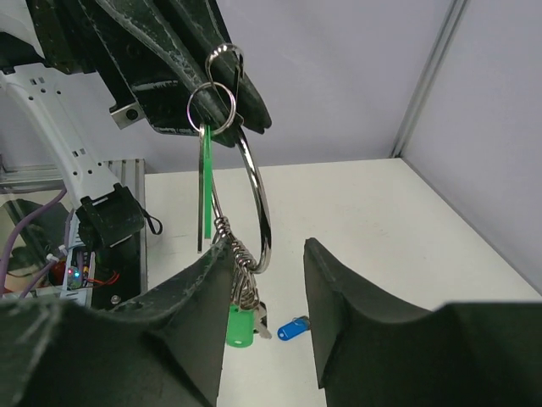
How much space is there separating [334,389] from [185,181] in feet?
2.34

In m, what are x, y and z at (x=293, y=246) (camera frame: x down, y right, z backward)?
(0.078, 0.041, -0.638)

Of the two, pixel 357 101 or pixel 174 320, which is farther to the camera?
pixel 357 101

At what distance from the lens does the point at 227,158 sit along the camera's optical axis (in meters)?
0.84

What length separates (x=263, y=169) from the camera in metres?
0.83

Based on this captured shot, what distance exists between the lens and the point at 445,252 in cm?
68.0

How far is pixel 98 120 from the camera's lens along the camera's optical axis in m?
0.71

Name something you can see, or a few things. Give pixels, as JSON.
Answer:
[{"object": "glossy green-capped key", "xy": [240, 326]}, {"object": "thin silver wire keyring", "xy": [265, 216]}]

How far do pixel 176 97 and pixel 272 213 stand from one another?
1.827 feet

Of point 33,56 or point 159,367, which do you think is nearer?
point 159,367

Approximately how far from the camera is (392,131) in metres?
0.96

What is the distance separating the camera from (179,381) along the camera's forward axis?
6.7 centimetres

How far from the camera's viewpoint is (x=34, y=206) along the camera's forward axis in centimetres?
68.8

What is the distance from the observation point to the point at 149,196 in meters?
0.70

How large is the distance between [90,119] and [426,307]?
760mm

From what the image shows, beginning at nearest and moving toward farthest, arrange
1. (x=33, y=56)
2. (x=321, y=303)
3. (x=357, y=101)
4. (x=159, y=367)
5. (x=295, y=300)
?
(x=159, y=367) → (x=321, y=303) → (x=33, y=56) → (x=295, y=300) → (x=357, y=101)

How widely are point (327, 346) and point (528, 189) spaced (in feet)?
2.51

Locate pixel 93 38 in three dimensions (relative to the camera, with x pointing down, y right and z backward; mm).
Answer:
(-83, -89, -163)
